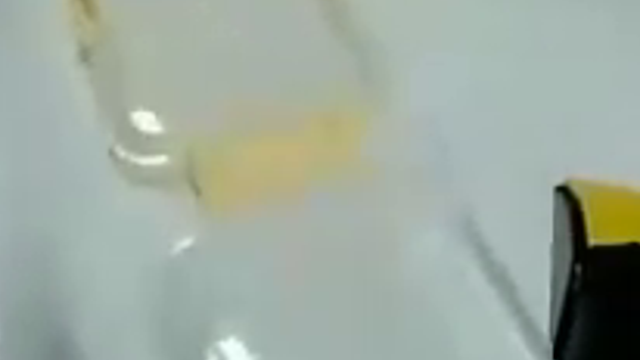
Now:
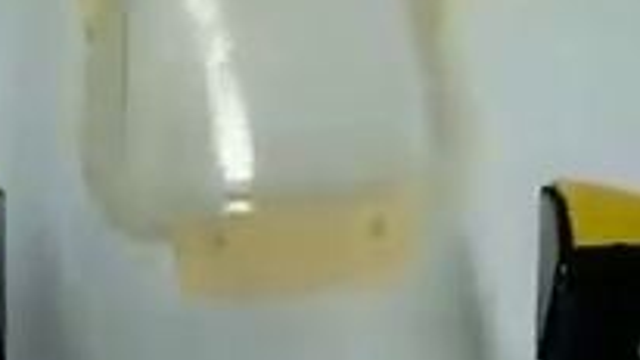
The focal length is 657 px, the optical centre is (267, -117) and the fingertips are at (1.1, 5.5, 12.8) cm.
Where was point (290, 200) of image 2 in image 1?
[264, 140]
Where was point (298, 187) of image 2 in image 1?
[268, 131]
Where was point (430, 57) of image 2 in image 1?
[346, 36]
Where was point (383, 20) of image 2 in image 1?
[300, 11]
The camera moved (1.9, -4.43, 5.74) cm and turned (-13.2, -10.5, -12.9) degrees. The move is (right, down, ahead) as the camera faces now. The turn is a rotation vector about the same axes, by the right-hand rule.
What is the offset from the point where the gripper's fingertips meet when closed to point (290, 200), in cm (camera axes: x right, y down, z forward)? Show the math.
In image 1: (264, 140)
Lens distortion: noticeable, but triangulation still works here
Corrected for the turn = (264, 140) rotated by (13.2, 10.5, 12.9) degrees = (343, -14)
Disparity in y = -14 - 200 = -214 px
Pixels from centre = -14 - (-117) = 103 px
Depth = (focal length · move down - pixels from centre · move ahead) / disparity = (657 · (-4.43) - 103 · 5.74) / (-214) = (-2910.51 - 591.22) / (-214) = -3501.73 / (-214) = 16.4 cm
Right of the camera ≈ 0.6 cm
Down from the camera ≈ 8.6 cm
Offset = (right, down, depth) - fingertips = (0.6, 8.6, 16.4) - (1.1, 5.5, 12.8) = (-0.5, 3.1, 3.6) cm
Between the fingers? no
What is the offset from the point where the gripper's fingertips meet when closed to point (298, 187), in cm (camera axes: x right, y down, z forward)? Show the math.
In image 1: (268, 131)
Lens distortion: noticeable, but triangulation still works here
Corrected for the turn = (268, 131) rotated by (13.2, 10.5, 12.9) degrees = (349, -21)
Disparity in y = -21 - 187 = -208 px
Pixels from centre = -21 - (-117) = 96 px
Depth = (focal length · move down - pixels from centre · move ahead) / disparity = (657 · (-4.43) - 96 · 5.74) / (-208) = (-2910.51 - 551.04) / (-208) = -3461.55 / (-208) = 16.6 cm
Right of the camera ≈ 0.8 cm
Down from the camera ≈ 8.3 cm
Offset = (right, down, depth) - fingertips = (0.8, 8.3, 16.6) - (1.1, 5.5, 12.8) = (-0.3, 2.8, 3.8) cm
Between the fingers? no
